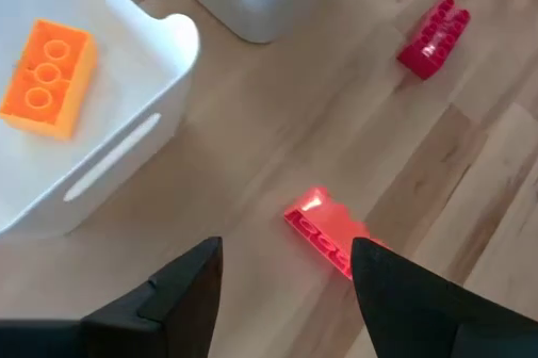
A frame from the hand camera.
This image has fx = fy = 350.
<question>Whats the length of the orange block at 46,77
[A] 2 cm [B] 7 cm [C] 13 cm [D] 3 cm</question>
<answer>B</answer>
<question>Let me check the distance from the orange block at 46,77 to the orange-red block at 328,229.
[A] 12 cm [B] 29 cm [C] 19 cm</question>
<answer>C</answer>
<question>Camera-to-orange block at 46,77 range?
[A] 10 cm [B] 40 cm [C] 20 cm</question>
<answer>C</answer>
